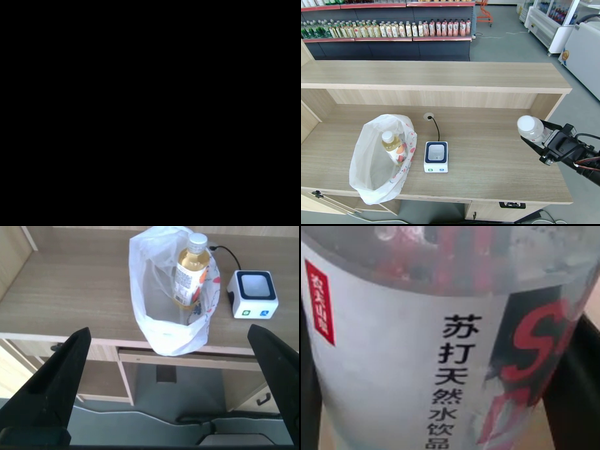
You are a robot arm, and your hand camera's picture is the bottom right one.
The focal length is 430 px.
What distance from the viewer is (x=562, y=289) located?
69 millimetres

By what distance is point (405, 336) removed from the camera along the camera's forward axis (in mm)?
68

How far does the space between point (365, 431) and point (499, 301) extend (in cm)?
4.7

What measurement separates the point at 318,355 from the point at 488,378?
0.035 metres

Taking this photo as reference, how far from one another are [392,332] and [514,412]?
0.125 ft

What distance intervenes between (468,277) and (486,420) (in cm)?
3.9

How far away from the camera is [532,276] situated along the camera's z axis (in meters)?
0.064

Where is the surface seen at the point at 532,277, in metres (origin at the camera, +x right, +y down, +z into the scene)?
(0.012, -0.009, 0.064)

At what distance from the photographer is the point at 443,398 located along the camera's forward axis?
0.081 metres

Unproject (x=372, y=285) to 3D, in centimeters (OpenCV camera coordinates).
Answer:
(-1.2, -0.8, 6.2)

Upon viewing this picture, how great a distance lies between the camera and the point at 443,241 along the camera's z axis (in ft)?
0.197

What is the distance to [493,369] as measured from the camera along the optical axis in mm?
77

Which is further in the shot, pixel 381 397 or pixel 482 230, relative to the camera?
pixel 381 397

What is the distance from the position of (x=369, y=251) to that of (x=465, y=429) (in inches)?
1.80

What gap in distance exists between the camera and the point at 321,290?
0.069 metres

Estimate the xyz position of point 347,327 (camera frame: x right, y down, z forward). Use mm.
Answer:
(-18, -2, 71)

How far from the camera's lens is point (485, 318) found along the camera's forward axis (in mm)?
67

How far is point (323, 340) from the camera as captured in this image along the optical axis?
8.0cm
